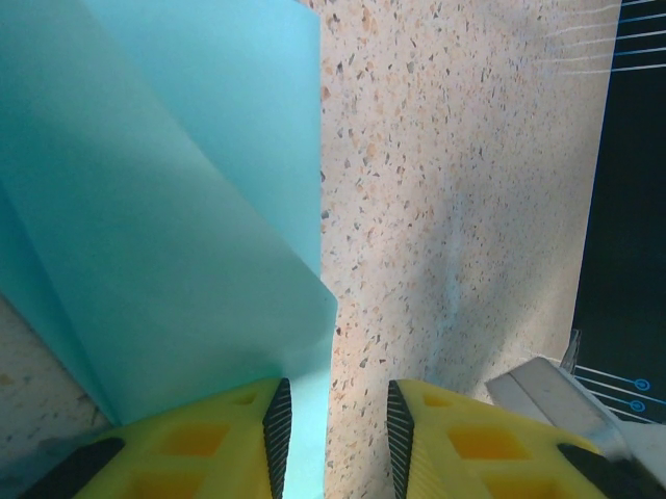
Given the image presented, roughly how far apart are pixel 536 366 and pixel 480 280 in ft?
0.247

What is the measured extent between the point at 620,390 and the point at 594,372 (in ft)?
0.129

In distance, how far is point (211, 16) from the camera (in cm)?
7.1

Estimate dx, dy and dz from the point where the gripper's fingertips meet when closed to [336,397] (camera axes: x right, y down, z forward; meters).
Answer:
(0.000, 0.011, 0.030)

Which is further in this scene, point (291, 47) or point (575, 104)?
point (575, 104)

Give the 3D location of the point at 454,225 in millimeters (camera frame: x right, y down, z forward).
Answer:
(52, -10, 172)

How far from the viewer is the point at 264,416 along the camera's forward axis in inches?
2.78

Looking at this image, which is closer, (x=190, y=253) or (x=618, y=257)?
(x=190, y=253)

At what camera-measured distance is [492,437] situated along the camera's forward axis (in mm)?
68

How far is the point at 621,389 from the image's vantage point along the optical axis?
58.9 cm

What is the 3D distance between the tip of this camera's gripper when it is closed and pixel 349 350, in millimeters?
32

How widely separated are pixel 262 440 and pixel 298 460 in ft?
0.180

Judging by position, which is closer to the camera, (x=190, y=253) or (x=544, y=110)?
(x=190, y=253)

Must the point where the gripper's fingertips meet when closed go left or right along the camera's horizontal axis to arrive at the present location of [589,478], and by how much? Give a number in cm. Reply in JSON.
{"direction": "right", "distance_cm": 3.3}

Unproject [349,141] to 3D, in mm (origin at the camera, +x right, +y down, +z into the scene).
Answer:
(4, -29, 108)

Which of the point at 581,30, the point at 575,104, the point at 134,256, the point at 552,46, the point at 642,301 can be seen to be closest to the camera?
the point at 134,256

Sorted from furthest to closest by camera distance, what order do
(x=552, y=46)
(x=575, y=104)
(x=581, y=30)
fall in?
(x=575, y=104) → (x=581, y=30) → (x=552, y=46)

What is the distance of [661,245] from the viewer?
517 mm

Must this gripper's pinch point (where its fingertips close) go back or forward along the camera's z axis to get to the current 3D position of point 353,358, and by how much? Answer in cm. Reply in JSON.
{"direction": "forward", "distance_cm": 3.4}

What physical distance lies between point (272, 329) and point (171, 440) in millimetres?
34

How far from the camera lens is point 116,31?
0.195ft

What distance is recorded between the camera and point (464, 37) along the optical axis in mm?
152

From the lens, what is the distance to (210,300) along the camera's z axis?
0.079 meters

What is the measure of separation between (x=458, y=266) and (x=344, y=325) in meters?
0.085

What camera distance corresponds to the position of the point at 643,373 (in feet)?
1.869

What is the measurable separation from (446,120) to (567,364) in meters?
0.543

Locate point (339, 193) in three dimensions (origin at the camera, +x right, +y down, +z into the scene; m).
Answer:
(0.002, -0.015, 0.109)
